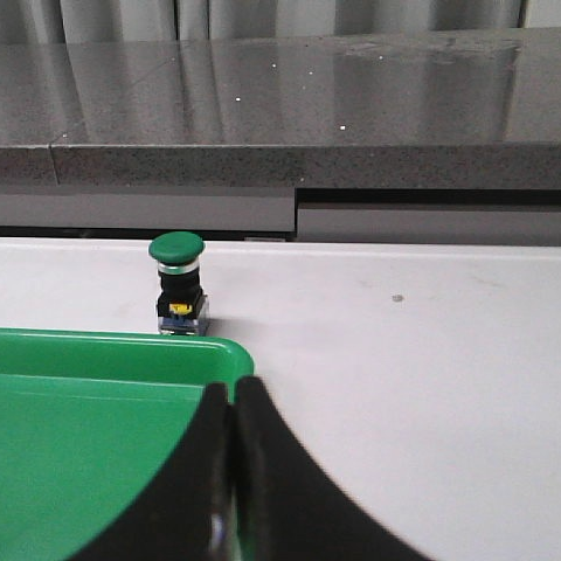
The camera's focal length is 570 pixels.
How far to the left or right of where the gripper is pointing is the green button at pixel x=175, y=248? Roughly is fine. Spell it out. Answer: forty millimetres left
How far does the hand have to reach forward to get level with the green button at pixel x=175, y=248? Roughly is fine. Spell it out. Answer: two hundred sixty-nine millimetres
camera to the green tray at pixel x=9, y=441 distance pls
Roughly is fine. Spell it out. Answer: three hundred forty-six millimetres
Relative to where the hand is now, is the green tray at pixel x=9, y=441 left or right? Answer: left
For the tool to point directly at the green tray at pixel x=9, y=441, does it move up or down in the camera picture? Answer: down
